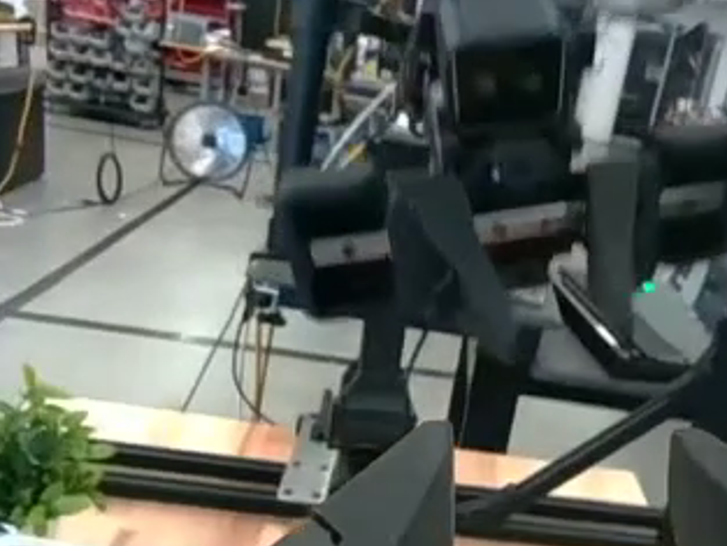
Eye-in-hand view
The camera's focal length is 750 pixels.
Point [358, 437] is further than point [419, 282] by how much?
Something like 45.7 centimeters.
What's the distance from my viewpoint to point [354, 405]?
Roughly 78.5 centimeters.
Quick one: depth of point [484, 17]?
Estimated at 28.5 centimeters.
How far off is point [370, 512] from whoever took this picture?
Roughly 7.6 centimeters from the viewpoint.
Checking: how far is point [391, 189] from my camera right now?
About 32.6 centimeters.
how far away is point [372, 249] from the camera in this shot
Around 32.8 centimeters.
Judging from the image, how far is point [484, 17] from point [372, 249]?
Around 10.4 centimeters, point to point.
